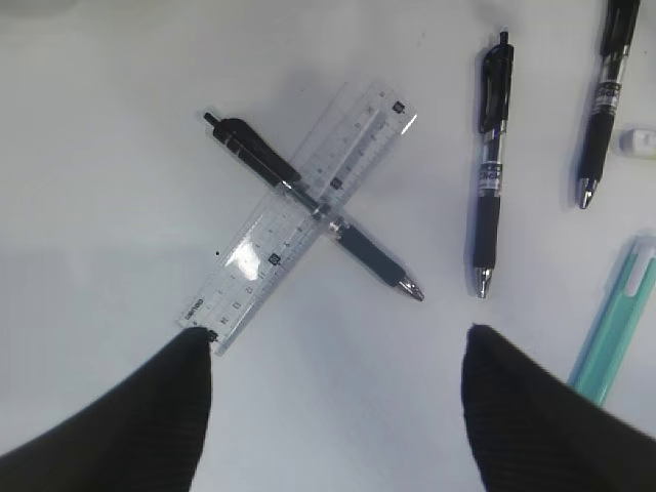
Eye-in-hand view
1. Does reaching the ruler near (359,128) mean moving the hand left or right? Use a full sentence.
Relative to my fingers, the ruler near (359,128) is on my right.
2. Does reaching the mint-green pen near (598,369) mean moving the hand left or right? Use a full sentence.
Relative to my fingers, the mint-green pen near (598,369) is on my right.
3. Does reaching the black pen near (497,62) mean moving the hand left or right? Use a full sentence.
Relative to my fingers, the black pen near (497,62) is on my right.
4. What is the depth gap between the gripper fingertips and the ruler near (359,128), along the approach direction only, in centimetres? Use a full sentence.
Along the gripper's pointing direction, the ruler near (359,128) lies ahead of the fingertips by 16.3 cm.
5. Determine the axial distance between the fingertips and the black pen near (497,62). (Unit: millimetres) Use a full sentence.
Counting only the direction the gripper points, the black pen near (497,62) is ahead of the jaw tips by 190 mm.
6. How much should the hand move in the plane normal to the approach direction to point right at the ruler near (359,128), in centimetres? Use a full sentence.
The alignment correction needed for the ruler near (359,128) in the tool frame is 1.3 cm to the right and 2.8 cm up.
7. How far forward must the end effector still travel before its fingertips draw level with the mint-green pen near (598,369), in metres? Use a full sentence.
Along the tool axis, the mint-green pen near (598,369) sits beyond the tool tip by 0.123 m.
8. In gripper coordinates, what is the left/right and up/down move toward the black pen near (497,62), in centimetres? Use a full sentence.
To line the gripper up with the black pen near (497,62) in its own frame, it should move 8.8 cm to the right and 5.9 cm up.
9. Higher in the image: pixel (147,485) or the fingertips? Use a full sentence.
In the image, the fingertips appear higher than pixel (147,485).
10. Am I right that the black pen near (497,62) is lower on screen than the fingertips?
No.
